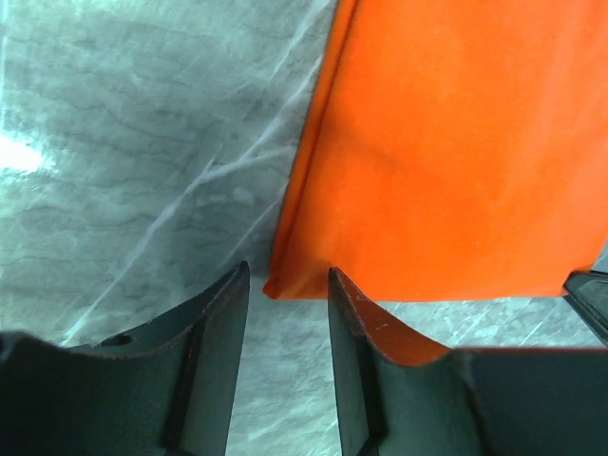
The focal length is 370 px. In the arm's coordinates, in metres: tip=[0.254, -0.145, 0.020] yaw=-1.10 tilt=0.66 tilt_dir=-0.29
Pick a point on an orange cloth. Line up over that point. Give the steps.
Orange cloth: at (450, 178)
Spot straight below the gripper: (279, 266)
Offset right in the image ≈ 0.082 m
Offset up in the image ≈ 0.030 m
Image right, in the arm's axes = (cos(yaw), sin(yaw)) = (cos(-1.10), sin(-1.10)) = (0.454, -0.891)
Image up, in the arm's axes = (-sin(yaw), cos(yaw)) = (0.891, 0.454)
Move = offset right × image right + offset up × image up = 0.082 × (0.454, -0.891) + 0.030 × (0.891, 0.454) = (0.064, -0.059) m
New position = tip + move = (0.254, -0.145) + (0.064, -0.059) = (0.318, -0.204) m
Distance to move = √(0.064² + (-0.059)²) = 0.087 m
Lined up before moving (within 0.02 m)? 0.087 ≥ 0.02, so no
